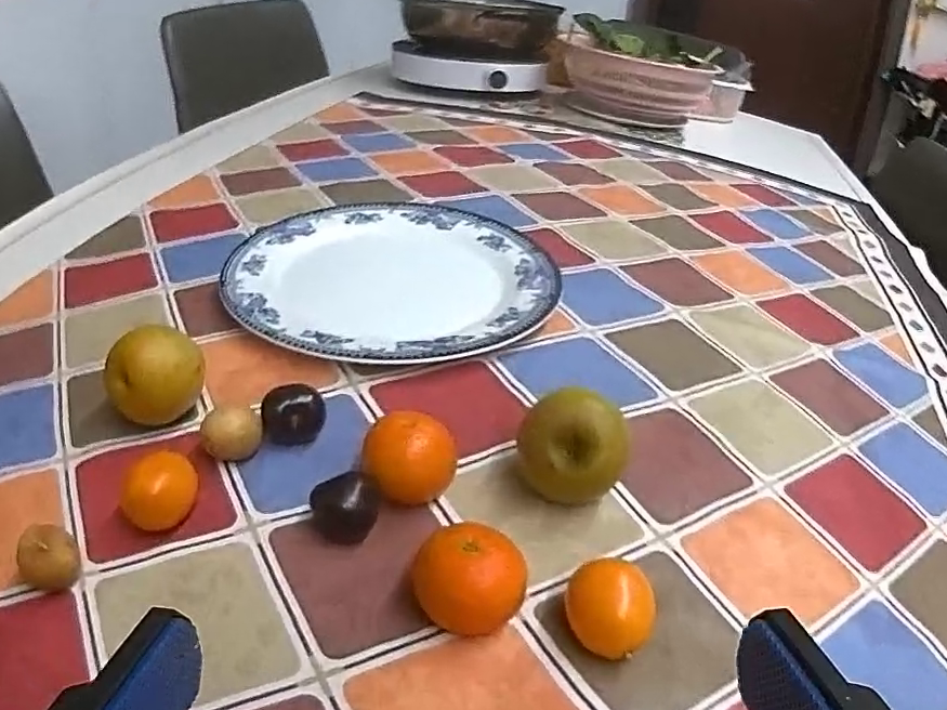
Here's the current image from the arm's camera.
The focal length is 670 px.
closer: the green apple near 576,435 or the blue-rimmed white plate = The green apple.
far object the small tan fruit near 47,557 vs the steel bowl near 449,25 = The steel bowl.
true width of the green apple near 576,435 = 46 mm.
